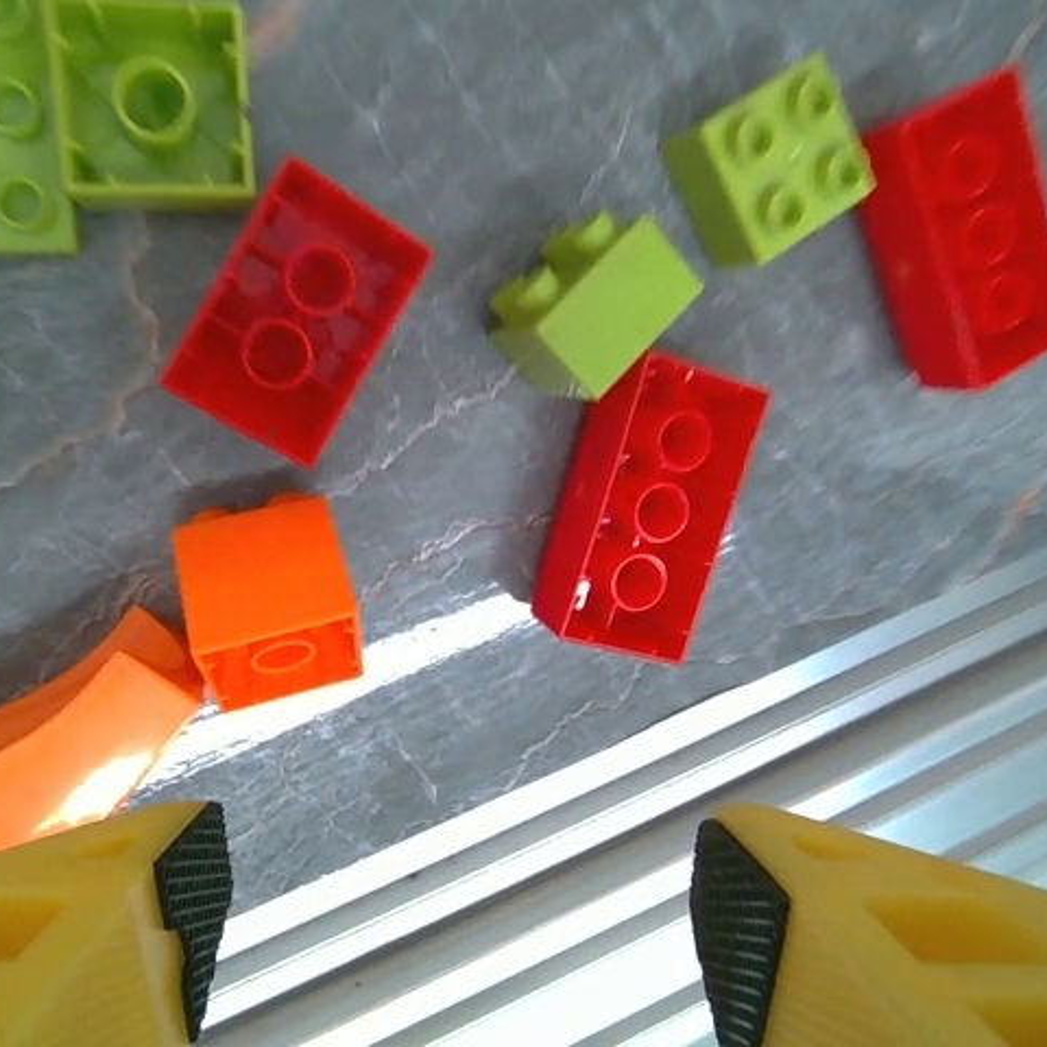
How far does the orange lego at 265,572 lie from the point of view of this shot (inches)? about 6.5 in
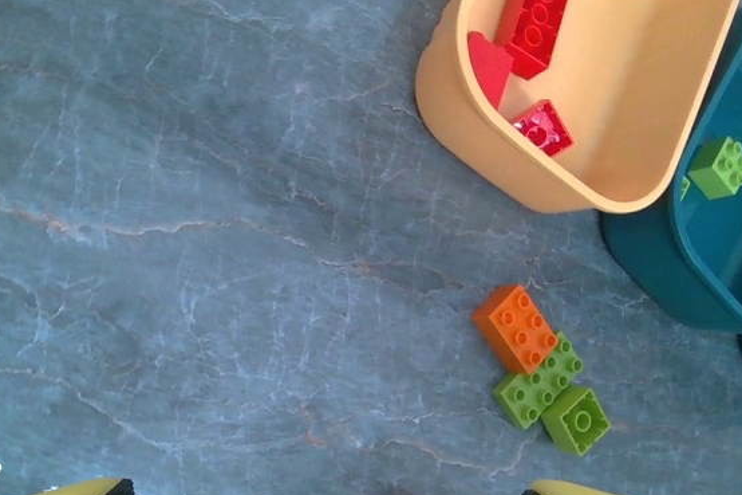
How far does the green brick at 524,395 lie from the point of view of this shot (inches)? about 13.0 in
